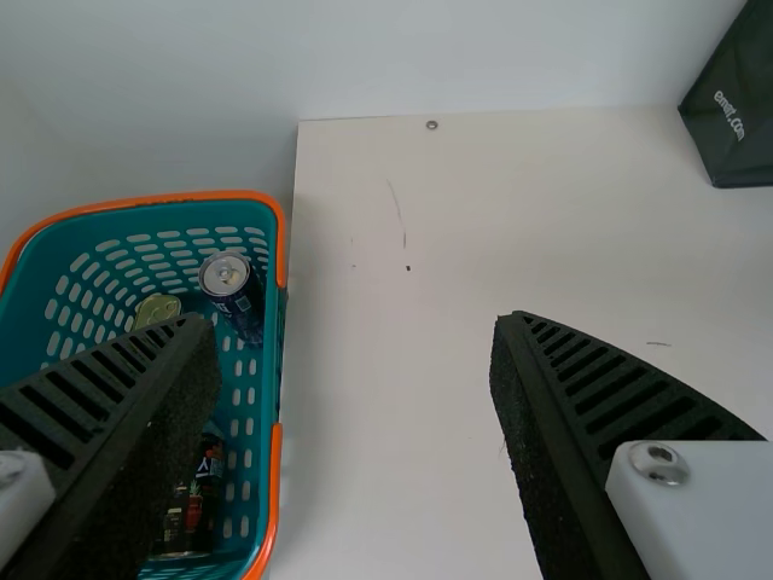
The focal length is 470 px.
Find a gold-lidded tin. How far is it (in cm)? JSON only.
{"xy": [157, 308], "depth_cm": 59.0}
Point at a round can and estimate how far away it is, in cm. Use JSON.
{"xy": [230, 280], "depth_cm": 48.7}
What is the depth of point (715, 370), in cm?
44.1
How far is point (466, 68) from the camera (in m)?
0.543
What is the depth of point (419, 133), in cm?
58.5
